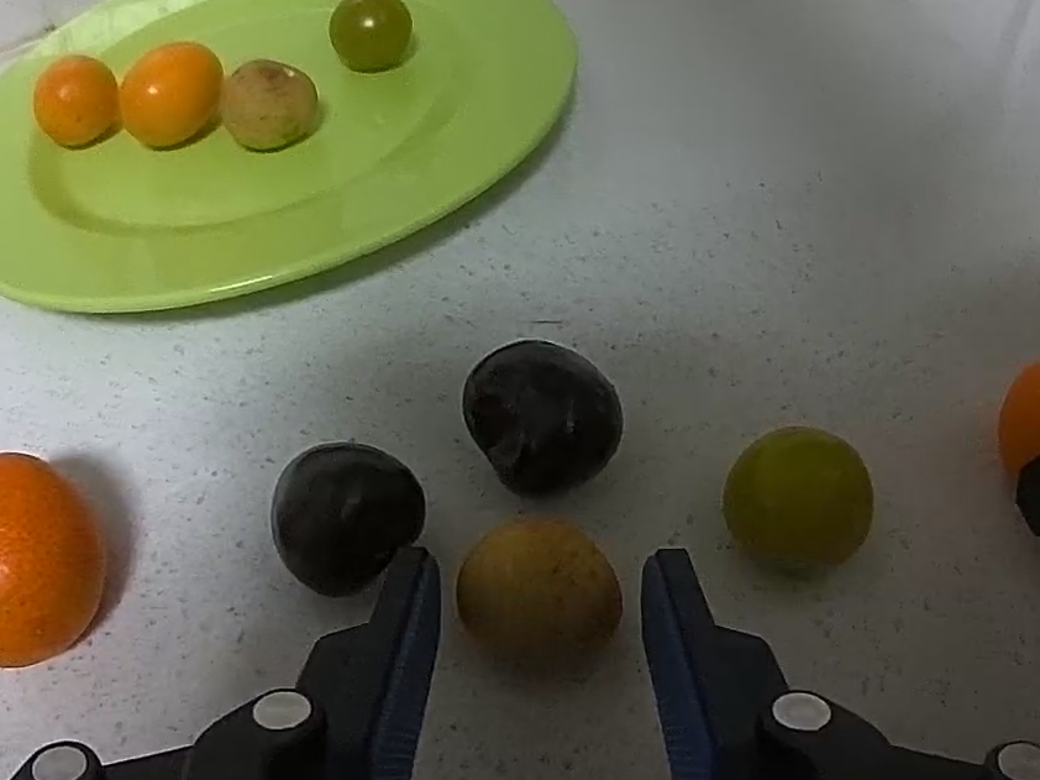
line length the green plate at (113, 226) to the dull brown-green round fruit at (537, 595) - 15.8 centimetres
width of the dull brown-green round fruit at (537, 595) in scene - 2.6 centimetres
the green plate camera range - 18.6 centimetres
